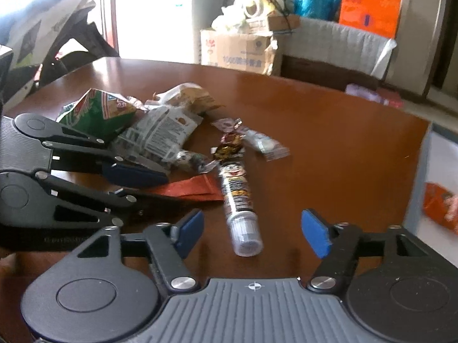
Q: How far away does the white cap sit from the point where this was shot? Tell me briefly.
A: It's roughly 0.146 meters from the lens.
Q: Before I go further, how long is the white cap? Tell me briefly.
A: Around 0.032 meters long.
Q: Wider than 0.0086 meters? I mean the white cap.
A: Yes.
